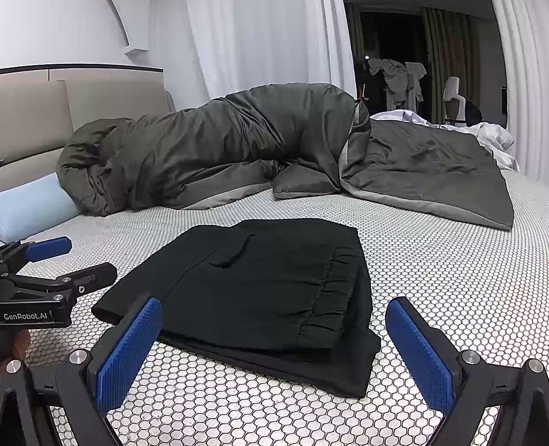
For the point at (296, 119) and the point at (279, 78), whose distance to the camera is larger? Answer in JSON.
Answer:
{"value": "point at (279, 78)"}
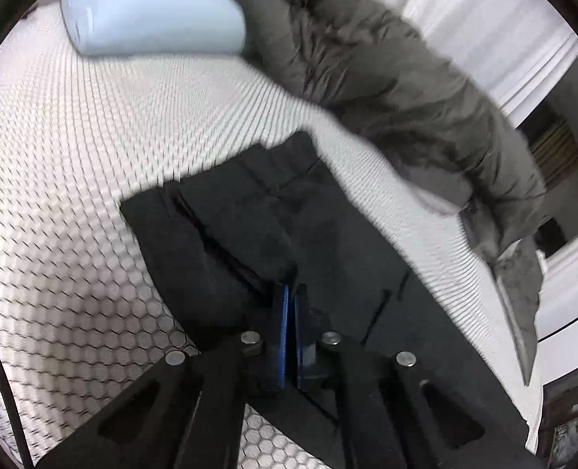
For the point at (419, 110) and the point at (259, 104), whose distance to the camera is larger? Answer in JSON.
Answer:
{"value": "point at (419, 110)"}
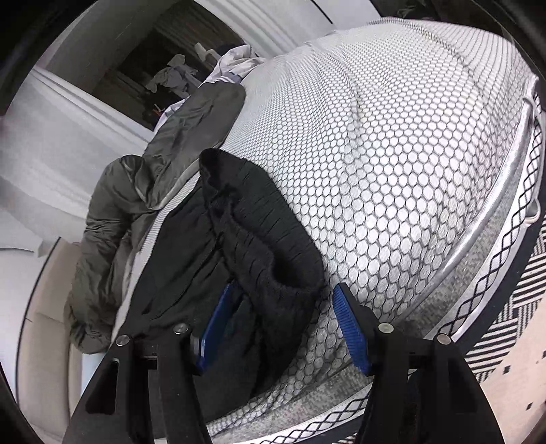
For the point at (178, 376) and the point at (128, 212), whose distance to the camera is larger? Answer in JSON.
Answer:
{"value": "point at (128, 212)"}
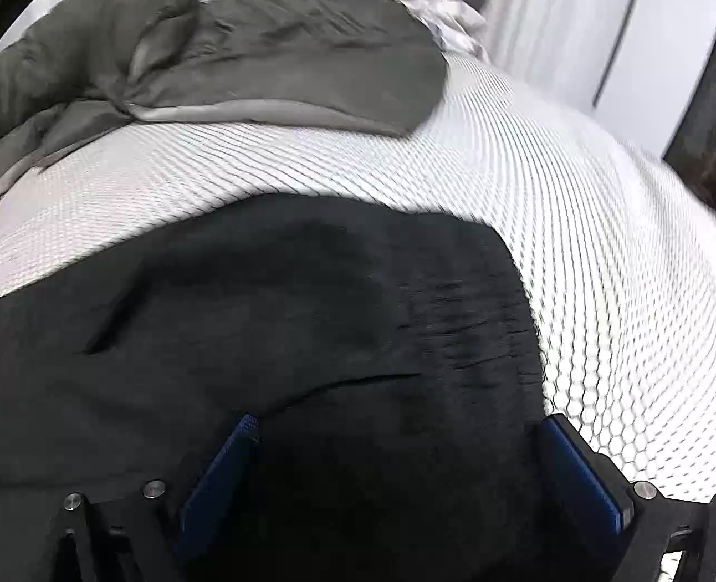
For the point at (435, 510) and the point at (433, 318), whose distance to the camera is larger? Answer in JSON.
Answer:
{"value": "point at (433, 318)"}
